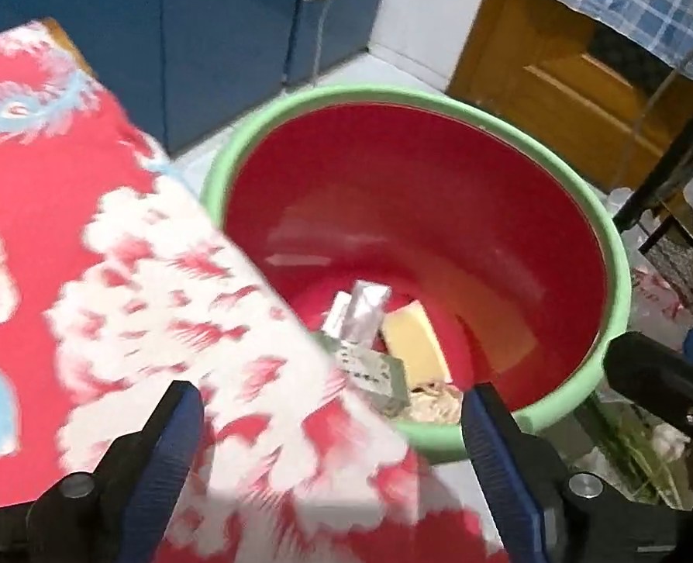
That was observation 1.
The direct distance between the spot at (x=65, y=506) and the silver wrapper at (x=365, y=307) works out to thirty-nine centimetres.
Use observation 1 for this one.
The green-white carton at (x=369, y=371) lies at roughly forty centimetres from the camera.
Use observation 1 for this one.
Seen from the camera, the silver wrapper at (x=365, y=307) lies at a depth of forty-five centimetres.
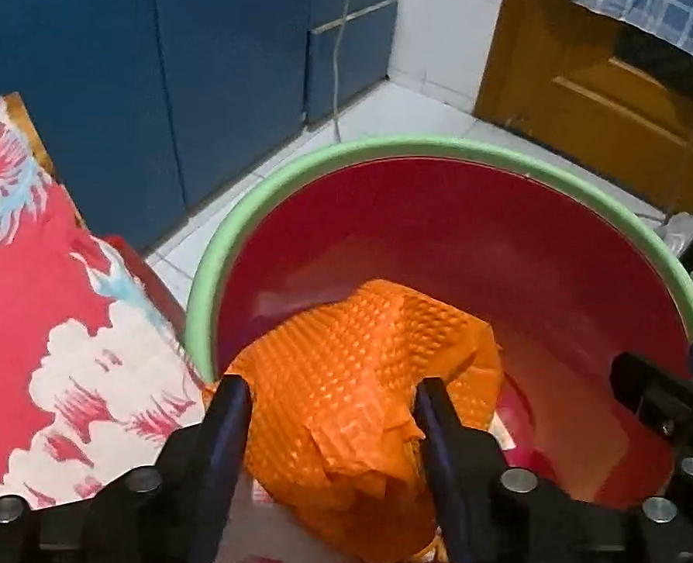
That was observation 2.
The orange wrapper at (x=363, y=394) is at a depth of eleven centimetres.
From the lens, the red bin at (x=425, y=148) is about twenty-six centimetres away.
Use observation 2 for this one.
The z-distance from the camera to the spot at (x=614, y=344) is twenty-five centimetres.
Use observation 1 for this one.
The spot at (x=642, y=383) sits twelve centimetres from the camera.
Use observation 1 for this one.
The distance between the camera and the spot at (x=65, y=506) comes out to seven centimetres.
